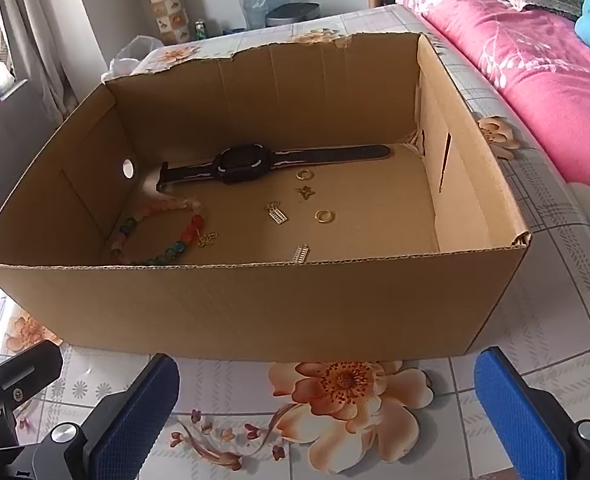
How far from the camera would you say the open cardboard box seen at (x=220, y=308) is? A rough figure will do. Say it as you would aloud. Sixteen centimetres.
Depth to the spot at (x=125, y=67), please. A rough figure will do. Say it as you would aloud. One hundred fifty centimetres.
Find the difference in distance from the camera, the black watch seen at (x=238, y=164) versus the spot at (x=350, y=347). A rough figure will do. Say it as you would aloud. Fourteen centimetres.
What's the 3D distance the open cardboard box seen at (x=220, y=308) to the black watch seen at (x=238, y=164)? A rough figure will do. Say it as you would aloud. Twenty centimetres.
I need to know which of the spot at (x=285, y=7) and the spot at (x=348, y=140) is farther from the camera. The spot at (x=285, y=7).
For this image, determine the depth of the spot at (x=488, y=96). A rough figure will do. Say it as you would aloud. Thirty-five centimetres.
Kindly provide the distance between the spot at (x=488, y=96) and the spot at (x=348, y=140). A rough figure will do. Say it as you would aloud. Eighteen centimetres.
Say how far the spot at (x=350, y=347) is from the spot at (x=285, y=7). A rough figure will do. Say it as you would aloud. One hundred ninety-one centimetres.
